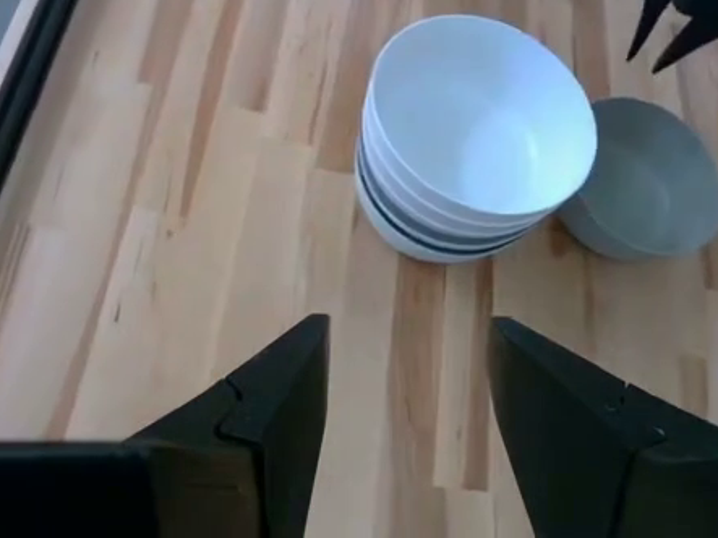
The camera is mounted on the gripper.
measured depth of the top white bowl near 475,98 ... 38.4 centimeters
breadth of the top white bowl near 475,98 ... 15.3 centimeters
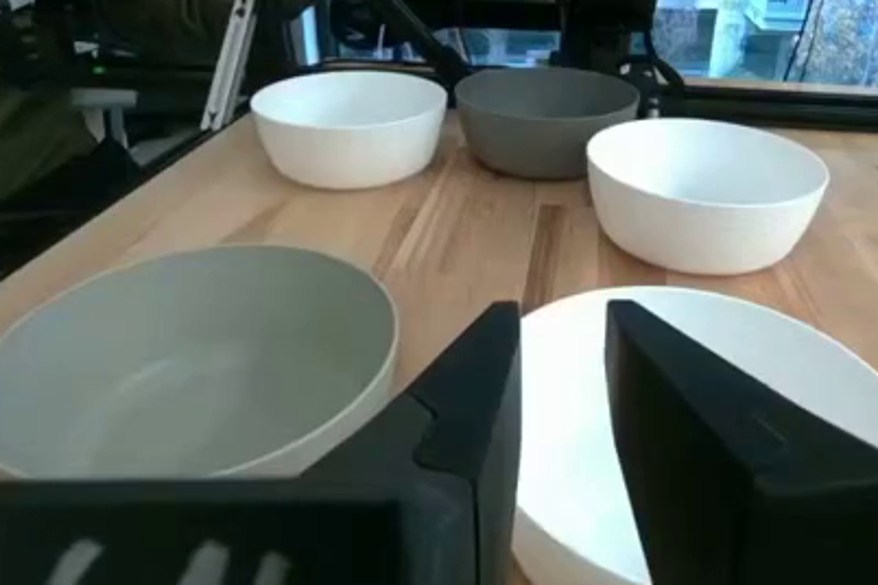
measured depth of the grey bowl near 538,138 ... 55.2 centimeters
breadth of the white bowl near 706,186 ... 13.7 centimeters
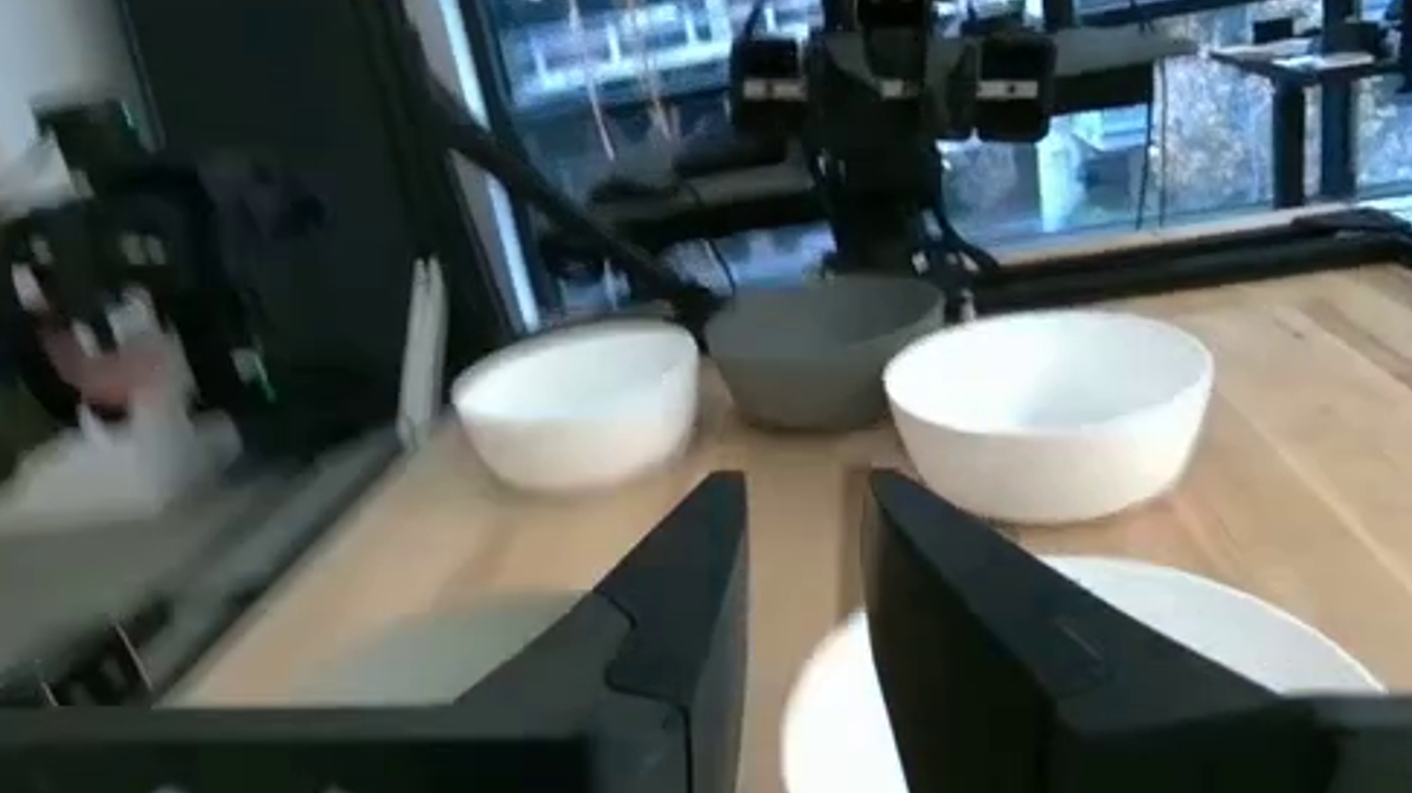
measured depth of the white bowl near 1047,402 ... 53.2 centimeters
